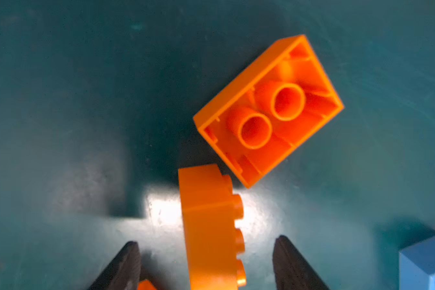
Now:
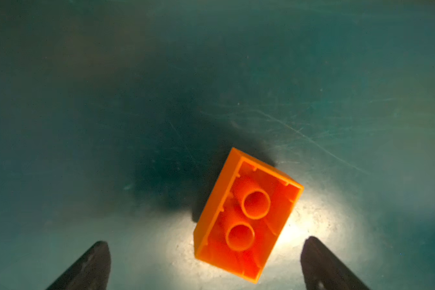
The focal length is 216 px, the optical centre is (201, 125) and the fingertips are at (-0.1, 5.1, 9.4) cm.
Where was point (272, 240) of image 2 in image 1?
[284, 149]
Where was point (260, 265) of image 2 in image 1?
[260, 170]
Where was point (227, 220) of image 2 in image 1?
[248, 108]
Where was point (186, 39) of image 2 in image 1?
out of view
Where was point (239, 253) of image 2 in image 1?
[244, 151]
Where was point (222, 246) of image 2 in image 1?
[229, 133]
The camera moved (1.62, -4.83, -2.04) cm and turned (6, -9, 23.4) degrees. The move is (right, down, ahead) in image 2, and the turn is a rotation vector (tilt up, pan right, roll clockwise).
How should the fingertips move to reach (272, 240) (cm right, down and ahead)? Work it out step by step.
In image 1: (284, 149)
Lens distortion: small
With the camera's turn undone = (284, 149) rotated by (-6, 9, -23.4) degrees = (334, 129)
Parallax in y = 129 - 240 = -111 px
Pixels from centre = 129 - 125 = 4 px
Depth = (focal length * move down - pixels from centre * move ahead) / parallax = (216 * (-4.83) - 4 * (-2.04)) / (-111) = (-1043.28 - (-8.16)) / (-111) = -1035.12 / (-111) = 9.3 cm
Right of the camera: about 3.0 cm
Down from the camera: about 4.6 cm
From the fingertips = (right, down, depth) - fingertips = (3.0, 4.6, 9.3) - (-0.1, 5.1, 9.4) = (3.1, -0.5, -0.1) cm
If I closed now, would that point be between the fingertips? maybe
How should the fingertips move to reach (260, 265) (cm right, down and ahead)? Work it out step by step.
In image 1: (260, 170)
Lens distortion: small, but non-square pixels can throw off triangulation
Depth: about 10.2 cm
Right of the camera: about 2.8 cm
Down from the camera: about 6.1 cm
From the fingertips = (right, down, depth) - fingertips = (2.8, 6.1, 10.2) - (-0.1, 5.1, 9.4) = (2.9, 1.0, 0.8) cm
If I closed now, would that point be between the fingertips? maybe
